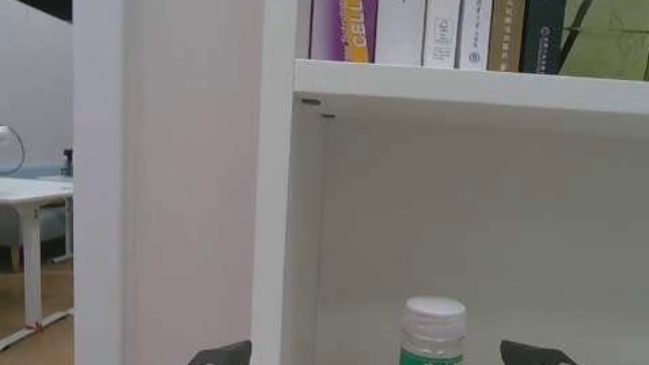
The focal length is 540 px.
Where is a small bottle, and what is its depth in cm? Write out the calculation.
Pixel: (433, 322)
Edge pixels: (402, 345), (461, 349)
Span in pixels = √((461 − 402)² + (349 − 345)²) = 59 px
Real span ≈ 3.7 cm
Distance = focal length × real span / span in pixels = 540 × 3.7 / 59 = 33.9 cm
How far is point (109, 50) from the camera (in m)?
0.526
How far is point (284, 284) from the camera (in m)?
0.318
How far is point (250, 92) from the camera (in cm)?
53.7
